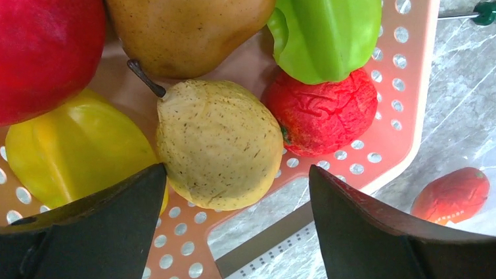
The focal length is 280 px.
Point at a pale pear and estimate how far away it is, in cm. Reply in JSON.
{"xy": [219, 145], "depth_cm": 12.6}
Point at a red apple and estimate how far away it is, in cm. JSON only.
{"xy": [29, 43], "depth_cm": 8.3}
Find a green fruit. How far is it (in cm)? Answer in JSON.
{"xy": [327, 26], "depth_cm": 12.1}
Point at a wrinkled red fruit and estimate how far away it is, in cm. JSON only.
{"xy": [324, 111], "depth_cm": 15.7}
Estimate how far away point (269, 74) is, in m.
0.196
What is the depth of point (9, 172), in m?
0.126
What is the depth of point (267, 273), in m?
0.338
